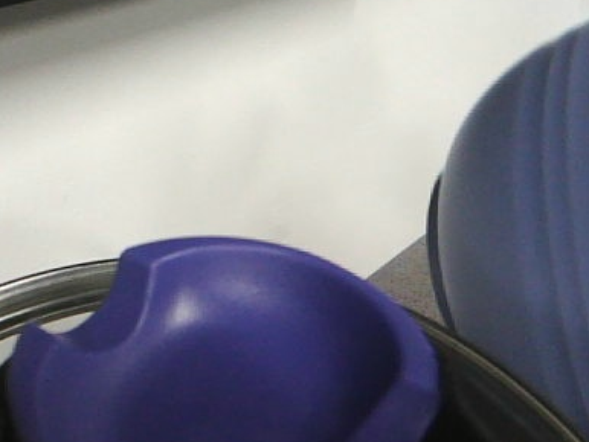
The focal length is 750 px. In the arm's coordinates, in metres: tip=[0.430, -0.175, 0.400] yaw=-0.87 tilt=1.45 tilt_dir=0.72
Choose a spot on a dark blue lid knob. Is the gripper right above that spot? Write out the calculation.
Dark blue lid knob: at (225, 395)
Going straight down, the gripper lands at: (230, 404)
Gap right in the image ≈ 0.000 m
Gap up in the image ≈ -0.008 m
Image right, in the arm's axes = (cos(yaw), sin(yaw)) = (cos(-0.87), sin(-0.87)) = (0.645, -0.764)
Image up, in the arm's axes = (-sin(yaw), cos(yaw)) = (0.764, 0.645)
Move = gap right × image right + gap up × image up = 0.000 × (0.645, -0.764) + (-0.008) × (0.764, 0.645) = (-0.006, -0.005) m
Target = tip + move = (0.430, -0.175) + (-0.006, -0.005) = (0.424, -0.180) m
Length of the move = √((-0.006)² + (-0.005)²) = 0.008 m
Lined up (within 0.02 m)? 0.008 < 0.02, so yes
